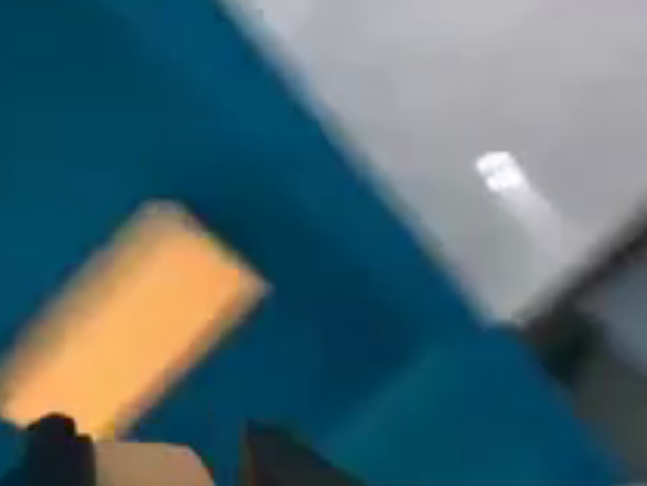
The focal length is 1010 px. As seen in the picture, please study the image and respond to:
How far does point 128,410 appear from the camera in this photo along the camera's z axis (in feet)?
0.815

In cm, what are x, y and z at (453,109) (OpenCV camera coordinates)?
(3.1, -3.4, 27.7)

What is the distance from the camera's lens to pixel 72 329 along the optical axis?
231 mm

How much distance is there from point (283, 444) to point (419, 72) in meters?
0.176

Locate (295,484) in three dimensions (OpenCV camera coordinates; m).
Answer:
(-0.003, 0.021, 0.089)

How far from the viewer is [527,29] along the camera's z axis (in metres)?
0.272

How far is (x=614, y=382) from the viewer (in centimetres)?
38.3

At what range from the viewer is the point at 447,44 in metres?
0.262

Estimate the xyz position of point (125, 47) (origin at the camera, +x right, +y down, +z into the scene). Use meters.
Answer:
(-0.042, -0.041, 0.210)

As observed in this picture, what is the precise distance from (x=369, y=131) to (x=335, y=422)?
3.99 inches

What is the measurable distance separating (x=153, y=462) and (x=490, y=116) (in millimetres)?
203

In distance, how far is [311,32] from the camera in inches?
9.32

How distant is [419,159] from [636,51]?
66 millimetres

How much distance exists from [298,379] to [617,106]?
0.384ft

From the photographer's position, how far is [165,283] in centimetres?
23.1

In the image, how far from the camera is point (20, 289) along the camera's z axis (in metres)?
0.231

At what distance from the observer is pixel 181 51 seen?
0.217 metres
